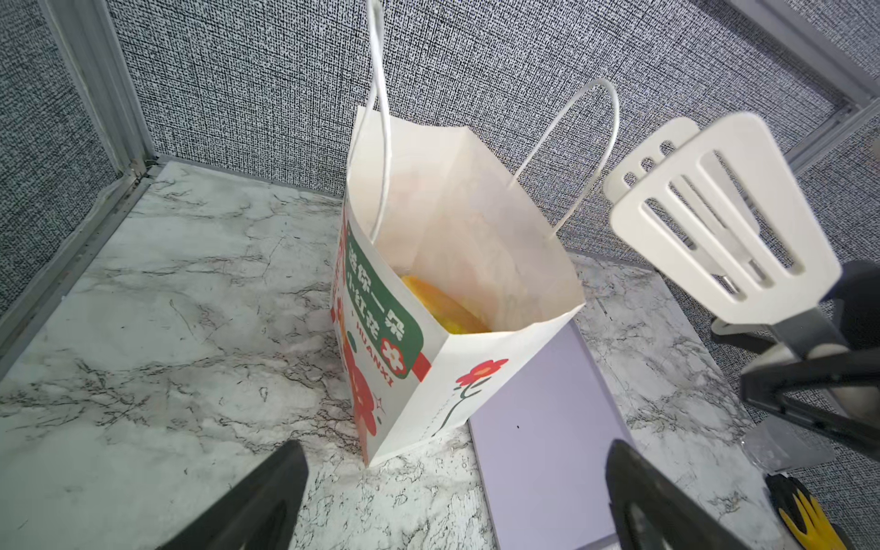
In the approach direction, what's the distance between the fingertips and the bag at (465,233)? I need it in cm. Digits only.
25.4
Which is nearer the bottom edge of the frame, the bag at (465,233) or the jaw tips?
the jaw tips
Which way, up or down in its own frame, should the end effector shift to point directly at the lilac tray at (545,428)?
down
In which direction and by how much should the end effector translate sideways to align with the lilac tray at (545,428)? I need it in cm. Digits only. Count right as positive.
13.5
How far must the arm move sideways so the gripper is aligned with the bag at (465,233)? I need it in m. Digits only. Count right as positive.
0.018
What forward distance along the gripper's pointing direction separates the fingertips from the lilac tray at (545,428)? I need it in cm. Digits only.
23.6
